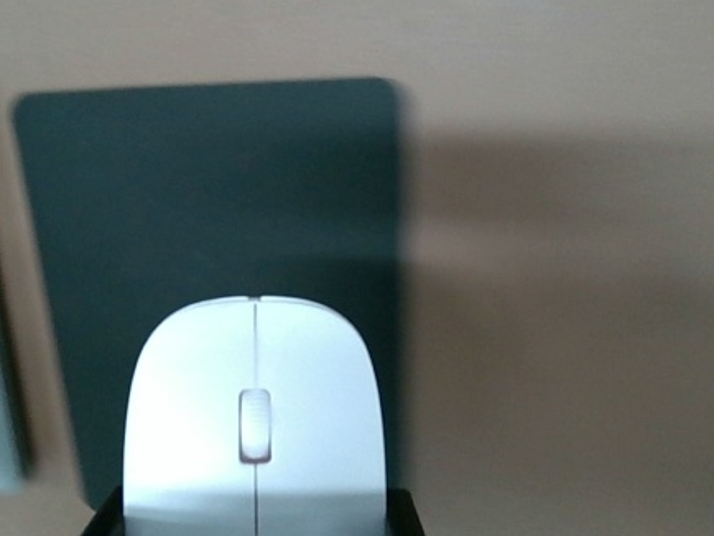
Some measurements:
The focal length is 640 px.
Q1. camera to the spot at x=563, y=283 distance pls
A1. 9.5 in

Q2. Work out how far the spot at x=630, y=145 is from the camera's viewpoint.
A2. 8.8 in

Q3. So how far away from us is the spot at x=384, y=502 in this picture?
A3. 5.7 in

